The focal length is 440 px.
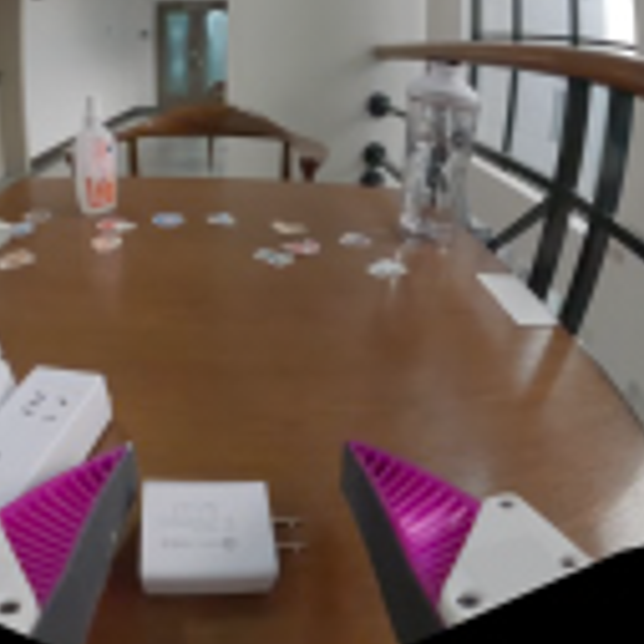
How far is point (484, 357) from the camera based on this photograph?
33.0cm

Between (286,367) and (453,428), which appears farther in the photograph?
(286,367)

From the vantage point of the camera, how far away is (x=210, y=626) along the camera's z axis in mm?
143

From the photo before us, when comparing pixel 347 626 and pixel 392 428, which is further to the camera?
pixel 392 428

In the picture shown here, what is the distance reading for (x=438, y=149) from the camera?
454 millimetres

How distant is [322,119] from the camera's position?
4.797 feet

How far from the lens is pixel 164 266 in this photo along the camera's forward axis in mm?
395

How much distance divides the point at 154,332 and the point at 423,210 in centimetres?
33.5

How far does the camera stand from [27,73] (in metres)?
2.807

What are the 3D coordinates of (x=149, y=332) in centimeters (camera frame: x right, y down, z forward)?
(-12.3, 0.9, 30.4)

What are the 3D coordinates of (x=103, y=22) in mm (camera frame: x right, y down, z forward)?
(-2655, -3887, 4270)

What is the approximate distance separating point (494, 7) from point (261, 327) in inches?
259.25

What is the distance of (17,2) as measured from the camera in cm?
226.1

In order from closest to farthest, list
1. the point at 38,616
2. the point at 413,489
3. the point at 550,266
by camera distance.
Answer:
the point at 38,616
the point at 413,489
the point at 550,266

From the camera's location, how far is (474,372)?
312mm

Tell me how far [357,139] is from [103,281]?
1.342m

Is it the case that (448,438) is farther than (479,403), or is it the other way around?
(479,403)

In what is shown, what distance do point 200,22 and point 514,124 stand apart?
4.964m

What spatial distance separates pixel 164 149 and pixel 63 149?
1139 mm

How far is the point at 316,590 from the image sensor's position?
0.166 m

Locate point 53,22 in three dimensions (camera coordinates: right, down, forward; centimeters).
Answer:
(-251.4, -295.8, 302.5)

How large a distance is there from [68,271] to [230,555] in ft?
1.054

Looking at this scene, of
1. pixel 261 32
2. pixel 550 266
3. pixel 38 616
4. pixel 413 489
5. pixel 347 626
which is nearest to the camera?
pixel 38 616
